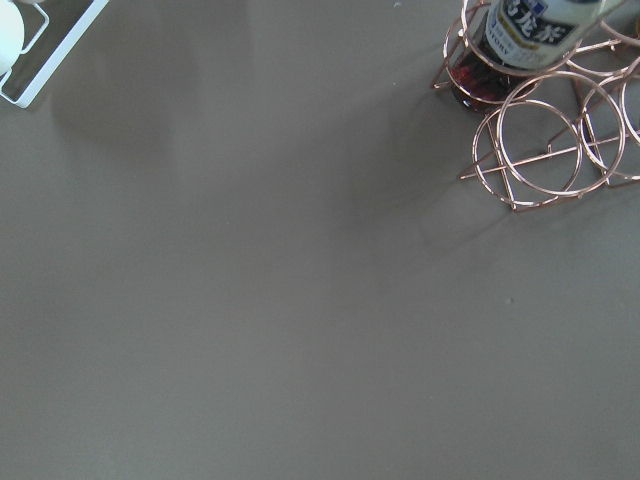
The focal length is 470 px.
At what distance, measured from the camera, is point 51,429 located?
1.398ft

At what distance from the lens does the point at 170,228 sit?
431 mm

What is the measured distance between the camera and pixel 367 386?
0.420 m

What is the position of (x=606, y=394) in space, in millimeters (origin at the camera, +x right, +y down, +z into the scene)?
(256, 136, 415)

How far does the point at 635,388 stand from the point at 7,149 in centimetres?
61.9

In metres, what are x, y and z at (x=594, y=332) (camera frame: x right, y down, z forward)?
(0.246, 0.081, 0.417)

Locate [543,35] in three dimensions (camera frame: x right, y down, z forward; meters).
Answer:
(0.135, -0.126, 0.282)

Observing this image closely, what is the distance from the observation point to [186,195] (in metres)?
0.432

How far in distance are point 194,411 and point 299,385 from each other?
3.88 inches

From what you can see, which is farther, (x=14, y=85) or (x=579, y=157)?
(x=14, y=85)

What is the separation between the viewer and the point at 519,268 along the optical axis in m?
0.422

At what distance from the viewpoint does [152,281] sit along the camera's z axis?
0.429 m

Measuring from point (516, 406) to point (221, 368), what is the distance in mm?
268

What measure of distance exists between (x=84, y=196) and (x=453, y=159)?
13.56 inches

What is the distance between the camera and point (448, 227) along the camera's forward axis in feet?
1.396

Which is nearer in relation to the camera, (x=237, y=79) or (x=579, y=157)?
(x=579, y=157)

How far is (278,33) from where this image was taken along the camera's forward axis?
1.435 ft

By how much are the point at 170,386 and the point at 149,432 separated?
0.150 feet

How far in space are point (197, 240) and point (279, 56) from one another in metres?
0.188

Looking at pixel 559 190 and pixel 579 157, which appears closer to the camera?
pixel 579 157

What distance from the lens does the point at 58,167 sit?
0.436m
